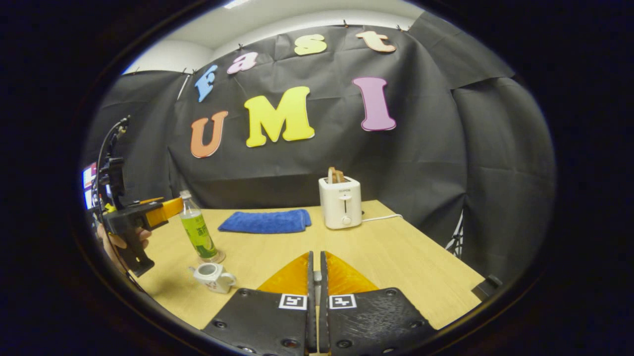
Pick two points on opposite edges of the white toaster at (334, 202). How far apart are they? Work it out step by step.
True span ≈ 12.3 cm
Edges: (320, 204), (360, 201)
Apparent span = √((360 − 320)² + (204 − 201)²) = 40 px
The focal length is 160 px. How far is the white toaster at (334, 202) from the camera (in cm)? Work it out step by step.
Distance = focal length × true span ÷ apparent span = 160 × 12.3 ÷ 40 = 49.2 cm
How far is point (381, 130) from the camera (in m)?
0.57
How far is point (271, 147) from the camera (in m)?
0.69
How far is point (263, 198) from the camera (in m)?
0.76
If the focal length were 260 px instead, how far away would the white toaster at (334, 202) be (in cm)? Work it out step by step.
Distance = focal length × true span ÷ apparent span = 260 × 12.3 ÷ 40 = 80.0 cm
